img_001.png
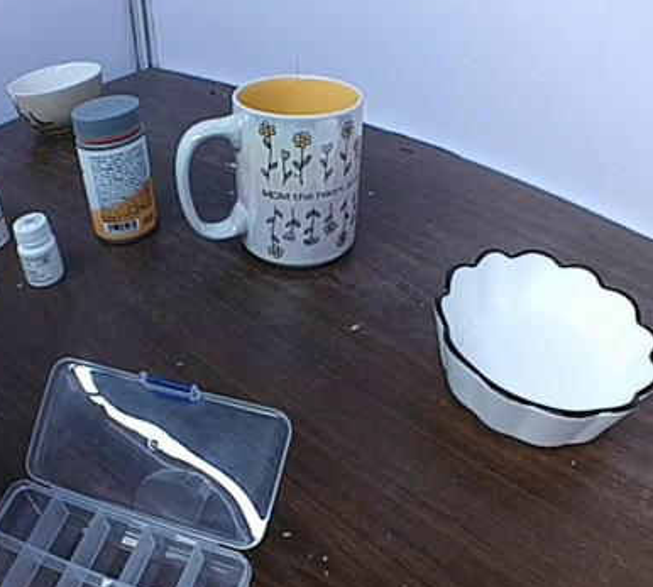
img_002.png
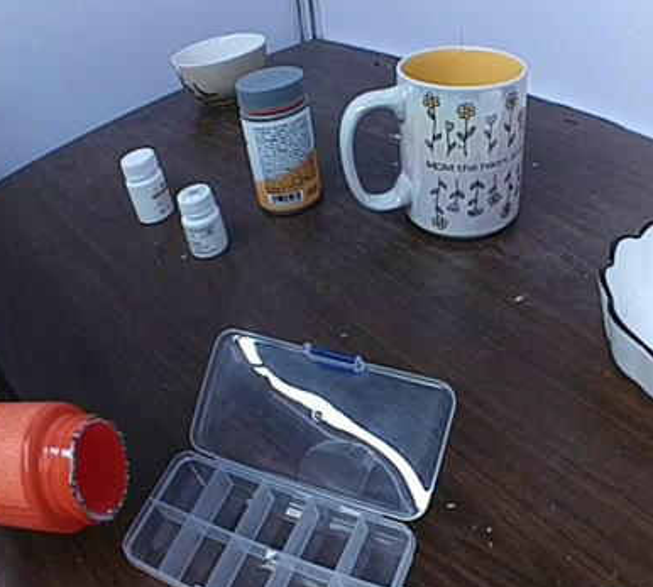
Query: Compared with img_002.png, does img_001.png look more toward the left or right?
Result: right
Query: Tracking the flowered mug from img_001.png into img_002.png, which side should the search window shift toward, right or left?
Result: right
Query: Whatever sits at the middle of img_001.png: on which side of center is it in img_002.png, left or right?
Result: right
